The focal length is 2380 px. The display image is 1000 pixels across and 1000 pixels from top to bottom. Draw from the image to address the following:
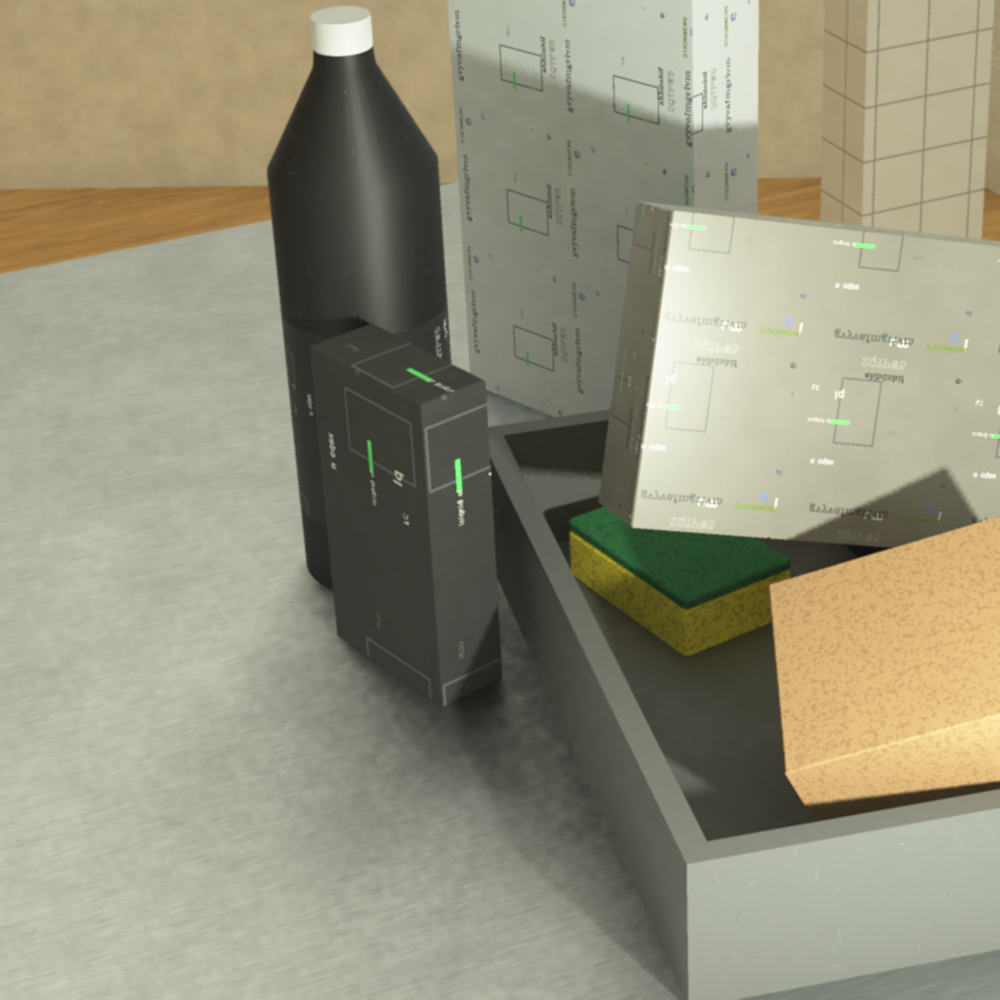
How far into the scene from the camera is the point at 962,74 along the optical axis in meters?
2.436

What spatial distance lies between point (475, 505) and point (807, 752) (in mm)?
231

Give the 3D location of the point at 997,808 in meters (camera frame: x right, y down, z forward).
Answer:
(0.204, 0.127, 0.979)

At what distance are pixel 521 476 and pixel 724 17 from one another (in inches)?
10.74

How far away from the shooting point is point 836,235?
3.656ft

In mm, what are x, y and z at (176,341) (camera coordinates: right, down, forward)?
(-217, -106, 1597)

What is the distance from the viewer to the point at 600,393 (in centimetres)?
143.2

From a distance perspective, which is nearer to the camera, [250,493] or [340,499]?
[340,499]

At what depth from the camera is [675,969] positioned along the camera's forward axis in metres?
1.006

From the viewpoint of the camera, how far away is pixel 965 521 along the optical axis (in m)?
1.157

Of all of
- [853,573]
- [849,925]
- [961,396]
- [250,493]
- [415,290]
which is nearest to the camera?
[849,925]

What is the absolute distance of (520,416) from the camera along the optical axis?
4.842ft

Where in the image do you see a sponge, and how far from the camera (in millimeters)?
[677, 578], 1223 millimeters

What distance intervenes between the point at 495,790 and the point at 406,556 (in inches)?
4.93

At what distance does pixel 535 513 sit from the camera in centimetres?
121.4

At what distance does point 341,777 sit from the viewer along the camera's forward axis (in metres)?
1.149

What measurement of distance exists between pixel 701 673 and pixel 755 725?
0.053 meters

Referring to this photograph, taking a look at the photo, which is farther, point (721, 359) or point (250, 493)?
point (250, 493)
